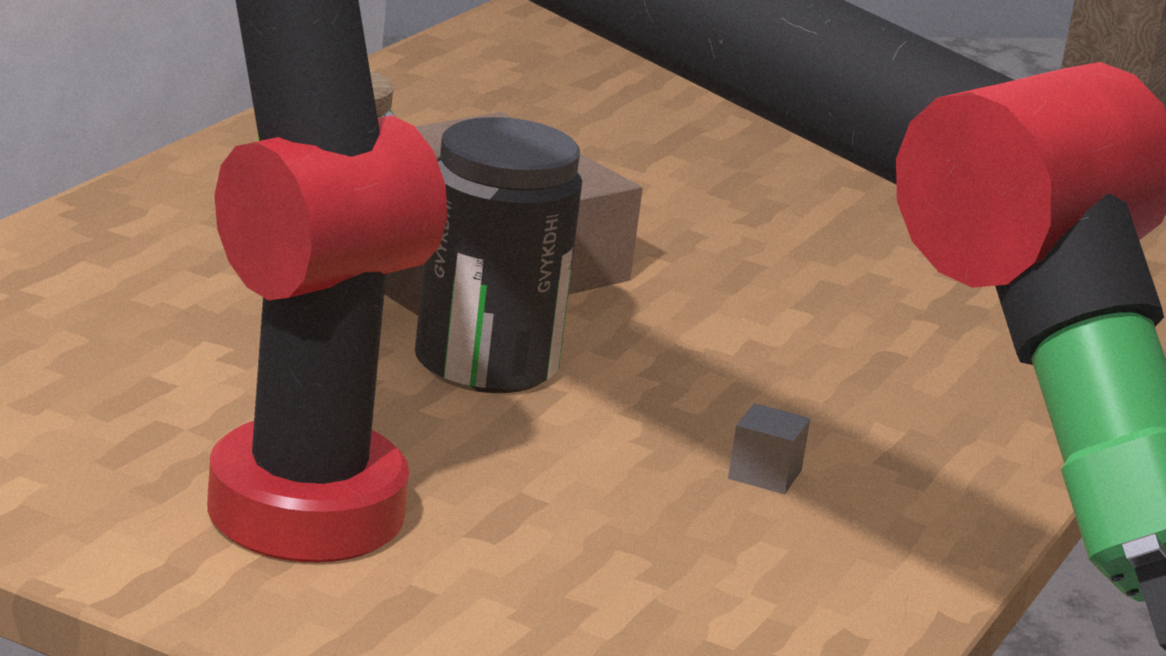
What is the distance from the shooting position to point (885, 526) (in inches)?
54.63

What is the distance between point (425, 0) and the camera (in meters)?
4.498

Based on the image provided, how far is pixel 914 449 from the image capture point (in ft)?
4.841

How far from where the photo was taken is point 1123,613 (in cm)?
295.0

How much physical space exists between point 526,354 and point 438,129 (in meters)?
0.256

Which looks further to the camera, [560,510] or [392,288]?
[392,288]

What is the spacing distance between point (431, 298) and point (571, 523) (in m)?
0.185

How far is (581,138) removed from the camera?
1875 mm

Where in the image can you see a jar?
[500, 255]

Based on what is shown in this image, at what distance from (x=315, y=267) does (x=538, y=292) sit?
0.263 metres

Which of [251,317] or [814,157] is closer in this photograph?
[251,317]

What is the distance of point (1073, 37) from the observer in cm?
362.6

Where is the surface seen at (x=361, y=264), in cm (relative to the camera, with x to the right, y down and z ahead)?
(-10.5, -3.0, 123.3)

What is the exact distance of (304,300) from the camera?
1.244 metres

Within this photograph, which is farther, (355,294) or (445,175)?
(445,175)

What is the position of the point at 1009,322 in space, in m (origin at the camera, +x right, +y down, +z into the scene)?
(0.164, -0.002, 1.001)

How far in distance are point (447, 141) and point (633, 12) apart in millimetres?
367

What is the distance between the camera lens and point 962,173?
0.998 m
